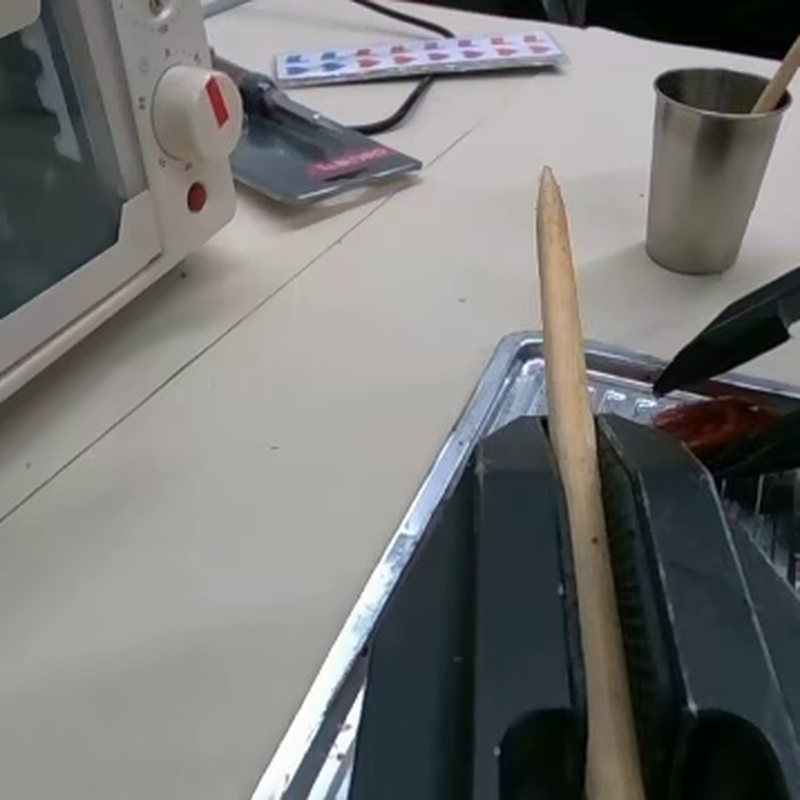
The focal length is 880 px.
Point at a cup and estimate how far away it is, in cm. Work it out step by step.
Position in the image: (713, 144)
Edge pixels: (652, 168), (762, 175)
Size in pixels = sqrt((762 - 652)^2 + (175 - 168)^2) = 110 px
Actual size ≈ 5.3 cm
Depth = focal length * actual size / size in pixels = 880 * 5.3 / 110 = 42.4 cm
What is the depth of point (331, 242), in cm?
47.4
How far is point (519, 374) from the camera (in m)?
0.38
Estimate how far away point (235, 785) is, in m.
0.25
